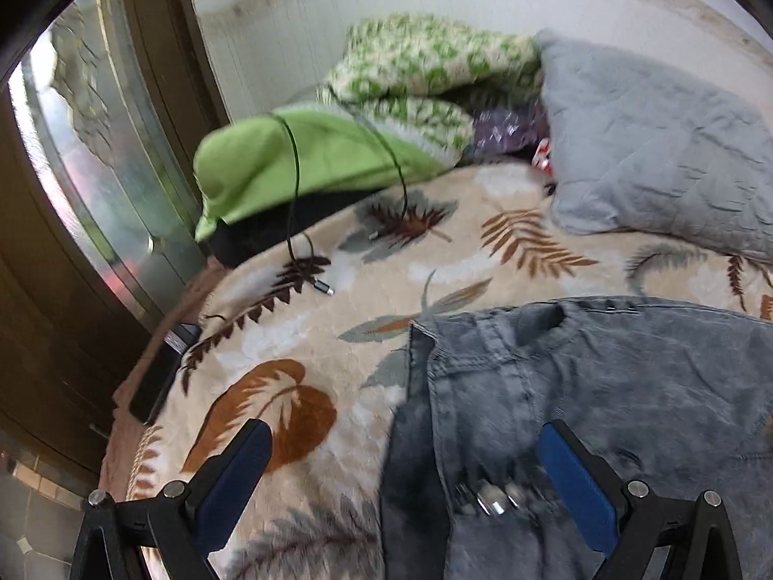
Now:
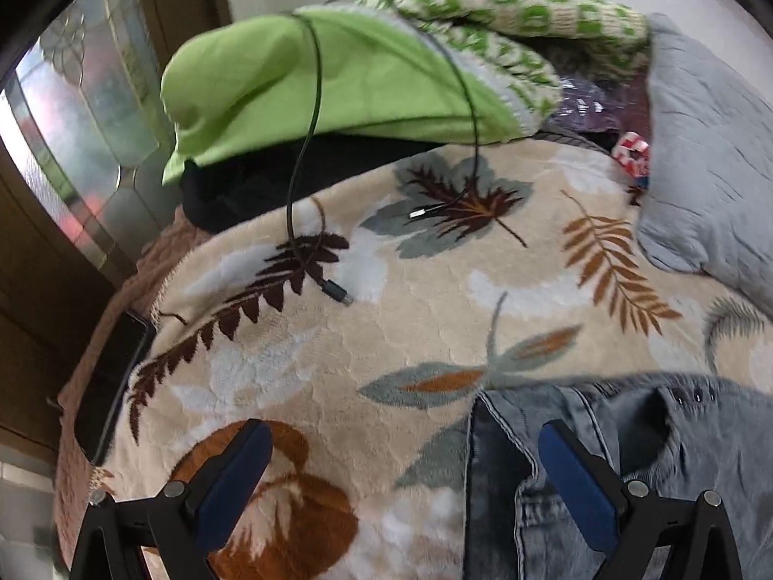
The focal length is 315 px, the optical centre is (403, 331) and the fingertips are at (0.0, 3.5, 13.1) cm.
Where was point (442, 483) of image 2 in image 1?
[393, 382]
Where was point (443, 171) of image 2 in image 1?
[389, 206]
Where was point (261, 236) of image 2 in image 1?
[273, 259]
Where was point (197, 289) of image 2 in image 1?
[233, 296]
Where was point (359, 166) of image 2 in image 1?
[331, 210]
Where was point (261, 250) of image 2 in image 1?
[274, 269]
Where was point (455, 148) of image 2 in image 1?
[396, 188]
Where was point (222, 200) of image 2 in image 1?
[244, 244]
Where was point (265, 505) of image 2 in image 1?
[274, 407]
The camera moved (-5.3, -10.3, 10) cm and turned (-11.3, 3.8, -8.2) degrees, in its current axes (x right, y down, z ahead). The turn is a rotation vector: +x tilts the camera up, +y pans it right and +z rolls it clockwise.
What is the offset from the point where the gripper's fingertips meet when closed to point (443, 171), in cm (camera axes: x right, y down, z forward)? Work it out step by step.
In image 1: (389, 206)
Lens distortion: too large to triangulate
Estimated depth ≈ 26.9 cm
Right of the camera ≈ 3.8 cm
Down from the camera ≈ -15.1 cm
Offset = (right, down, depth) - fingertips = (3.8, -15.1, 26.9) - (0.0, 3.5, 13.1) = (3.8, -18.6, 13.8) cm
Between the fingers? no
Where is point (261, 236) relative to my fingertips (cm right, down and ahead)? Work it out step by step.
In image 1: (273, 259)
Lens distortion: significant, but it mostly cancels in the depth
With the camera's turn undone = (273, 259) rotated by (11.3, -3.8, 8.2) degrees = (254, 164)
Shift in y = 164 - 236 = -72 px
Pixels from centre = 164 - 331 = -167 px
Depth = (focal length × move down - pixels from centre × move ahead) / shift = (315 × (-10.3) - (-167) × 10) / (-72) = (-3244.5 - (-1670)) / (-72) = -1574.5 / (-72) = 21.9 cm
Right of the camera ≈ -11.1 cm
Down from the camera ≈ -7.4 cm
Offset = (right, down, depth) - fingertips = (-11.1, -7.4, 21.9) - (0.0, 3.5, 13.1) = (-11.1, -10.9, 8.8) cm
Between the fingers? no
